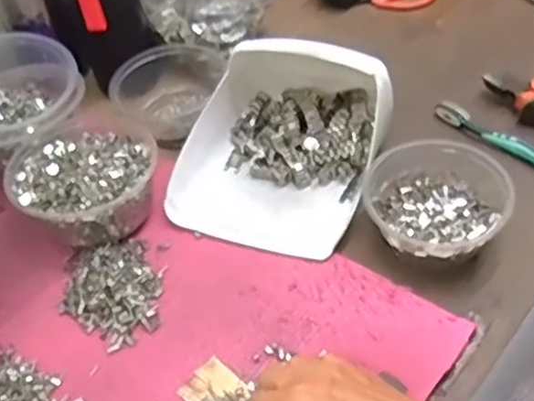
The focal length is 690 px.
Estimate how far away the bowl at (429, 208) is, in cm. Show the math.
Opposite edges: (362, 199), (515, 199)
True size ≈ 11.6 cm
Size in pixels = 515 - 362 = 153 px
Distance = focal length × true size / size in pixels = 690 × 11.6 / 153 = 52.3 cm
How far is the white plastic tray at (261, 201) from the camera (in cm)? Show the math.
Opposite edges: (325, 42), (245, 246)
True size ≈ 17.9 cm
Size in pixels = √((325 - 245)² + (246 - 42)²) = 219 px
Distance = focal length × true size / size in pixels = 690 × 17.9 / 219 = 56.4 cm
